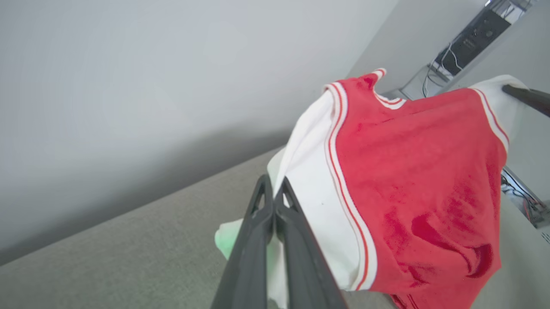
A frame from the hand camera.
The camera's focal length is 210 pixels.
more distant: the spot at (502, 273) or the spot at (213, 249): The spot at (502, 273).
the spot at (502, 273) → the spot at (213, 249) length: 499 millimetres.
